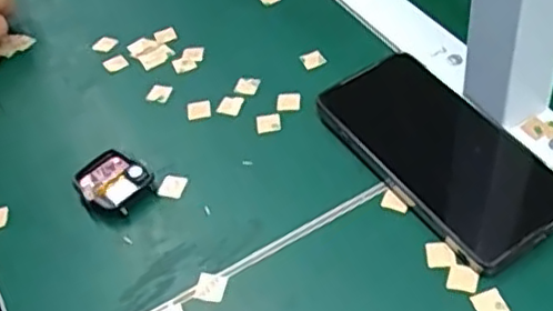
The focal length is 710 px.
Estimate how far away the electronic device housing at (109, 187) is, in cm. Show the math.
Edge pixels: (87, 208), (141, 163)
Physical size ≈ 4.3 cm
Apparent size = sqrt((141 - 87)^2 + (208 - 163)^2) = 70 px
Depth = focal length * physical size / apparent size = 710 * 4.3 / 70 = 43.6 cm
